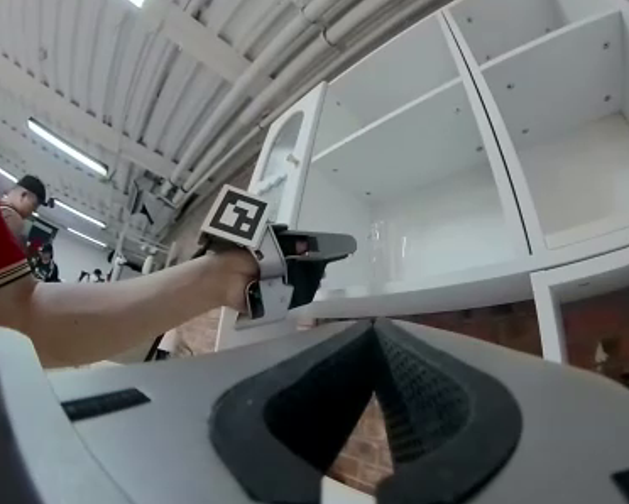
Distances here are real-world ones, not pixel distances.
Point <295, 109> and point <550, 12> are 826 mm apart.
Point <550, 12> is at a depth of 271 mm.
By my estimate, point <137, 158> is 2983 mm from the camera.
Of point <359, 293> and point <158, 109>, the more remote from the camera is point <158, 109>.
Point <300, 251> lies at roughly 327 mm from the camera.
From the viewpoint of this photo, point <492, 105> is 255 mm away.
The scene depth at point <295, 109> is 790 mm.
